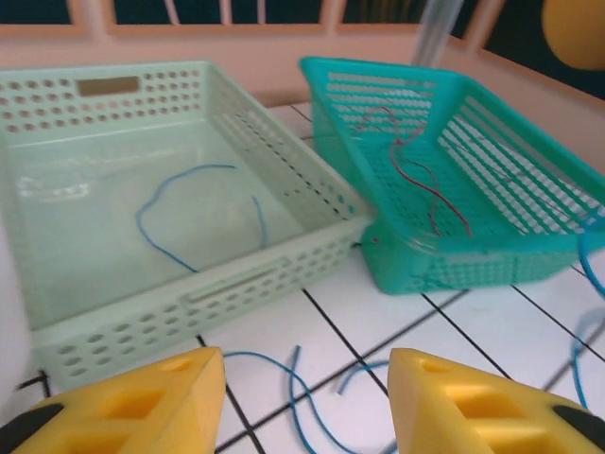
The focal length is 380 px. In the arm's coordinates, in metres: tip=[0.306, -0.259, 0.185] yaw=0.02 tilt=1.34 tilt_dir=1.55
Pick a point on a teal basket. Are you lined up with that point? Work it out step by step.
Teal basket: pixel (526, 196)
Spot straight below the gripper: below the image
Gap right in the image ≈ 0.284 m
Gap up in the image ≈ 0.309 m
Image right, in the arm's axes = (cos(yaw), sin(yaw)) = (cos(0.02), sin(0.02)) = (1.000, 0.020)
Image up, in the arm's axes = (-sin(yaw), cos(yaw)) = (-0.020, 1.000)
Move = gap right × image right + gap up × image up = 0.284 × (1.000, 0.020) + 0.309 × (-0.020, 1.000) = (0.278, 0.315) m
Goal = tip + move = (0.306, -0.259) + (0.278, 0.315) = (0.584, 0.056) m
Distance to move = √(0.278² + 0.315²) = 0.420 m
Lined up (within 0.02 m)? 0.420 ≥ 0.02, so no
